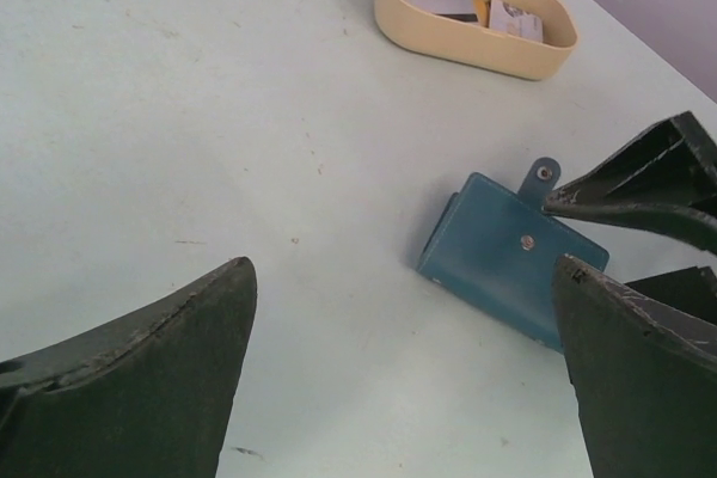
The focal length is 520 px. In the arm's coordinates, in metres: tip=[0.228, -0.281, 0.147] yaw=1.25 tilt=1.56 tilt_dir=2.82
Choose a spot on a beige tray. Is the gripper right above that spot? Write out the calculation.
Beige tray: at (433, 35)
Where the gripper would land: (312, 411)
Gap right in the image ≈ 0.058 m
Gap up in the image ≈ 0.300 m
Image right, in the arm's axes = (cos(yaw), sin(yaw)) = (cos(1.25), sin(1.25)) = (0.315, 0.949)
Image up, in the arm's axes = (-sin(yaw), cos(yaw)) = (-0.949, 0.315)
Move = gap right × image right + gap up × image up = 0.058 × (0.315, 0.949) + 0.300 × (-0.949, 0.315) = (-0.266, 0.150) m
Goal = tip + move = (0.228, -0.281) + (-0.266, 0.150) = (-0.038, -0.131) m
Length of the move = √((-0.266)² + 0.150²) = 0.305 m
Lined up (within 0.02 m)? 0.305 ≥ 0.02, so no
